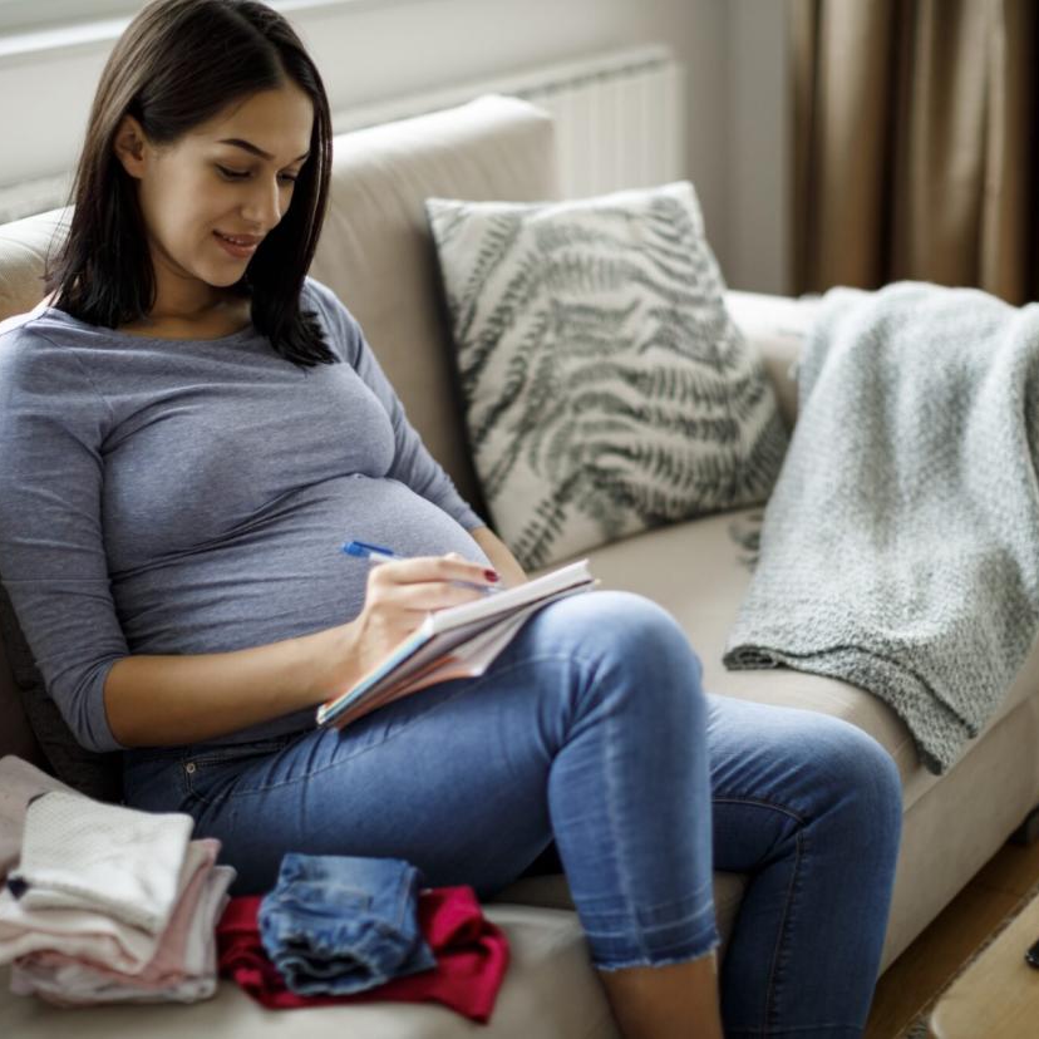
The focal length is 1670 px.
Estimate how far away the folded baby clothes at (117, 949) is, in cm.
116.5
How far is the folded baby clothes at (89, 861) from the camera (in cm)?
118.8
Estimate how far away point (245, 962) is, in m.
1.212
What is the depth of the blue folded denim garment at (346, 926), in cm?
118.7
